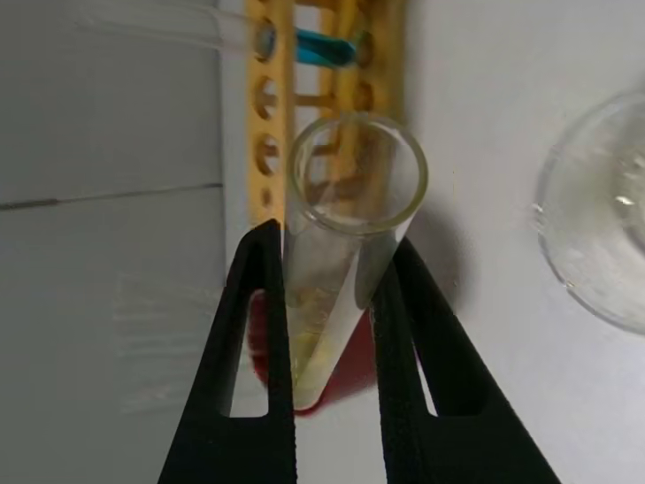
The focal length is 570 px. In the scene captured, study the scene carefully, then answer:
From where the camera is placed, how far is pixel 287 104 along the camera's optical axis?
29.5cm

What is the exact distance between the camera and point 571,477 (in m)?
0.294

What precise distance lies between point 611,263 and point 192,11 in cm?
37.7

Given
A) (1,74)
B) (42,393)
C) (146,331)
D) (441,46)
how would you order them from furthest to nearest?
(146,331) > (42,393) > (1,74) > (441,46)

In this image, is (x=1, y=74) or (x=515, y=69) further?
(x=1, y=74)

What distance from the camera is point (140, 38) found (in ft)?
1.483

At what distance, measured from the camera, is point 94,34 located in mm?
429

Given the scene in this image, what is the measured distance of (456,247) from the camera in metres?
0.330

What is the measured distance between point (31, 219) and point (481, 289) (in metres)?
0.333

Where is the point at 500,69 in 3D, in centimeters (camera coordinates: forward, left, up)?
(29.3, -8.8, 8.5)

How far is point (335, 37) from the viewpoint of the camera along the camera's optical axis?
1.111ft

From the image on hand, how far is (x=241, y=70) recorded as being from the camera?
475mm

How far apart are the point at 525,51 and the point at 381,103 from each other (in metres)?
0.087

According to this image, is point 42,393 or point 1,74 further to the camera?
point 42,393

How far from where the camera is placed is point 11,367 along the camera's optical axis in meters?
0.437

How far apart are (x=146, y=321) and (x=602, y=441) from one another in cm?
37.1

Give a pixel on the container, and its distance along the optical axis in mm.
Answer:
(558, 239), 281 mm

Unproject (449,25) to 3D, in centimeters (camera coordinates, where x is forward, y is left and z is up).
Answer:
(31.1, -6.7, 11.5)
